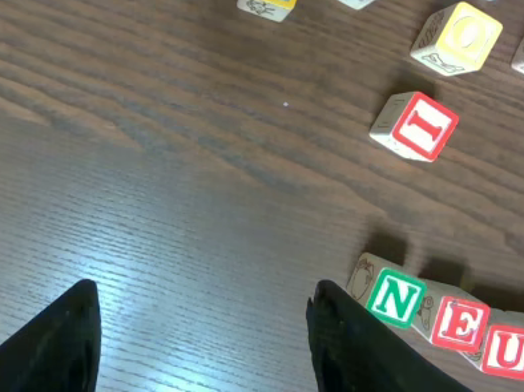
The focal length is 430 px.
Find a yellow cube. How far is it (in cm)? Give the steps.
Pixel: (459, 33)
Endpoints: (426, 22), (486, 56)
Size in the image = √((486 − 426)² + (56 − 22)²) = 69 px
Real size ≈ 3.9 cm
Depth = focal length × real size ÷ size in the image = 430 × 3.9 ÷ 69 = 24.3 cm
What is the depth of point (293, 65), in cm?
26.8
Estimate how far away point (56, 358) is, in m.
0.069
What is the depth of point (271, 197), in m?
0.273
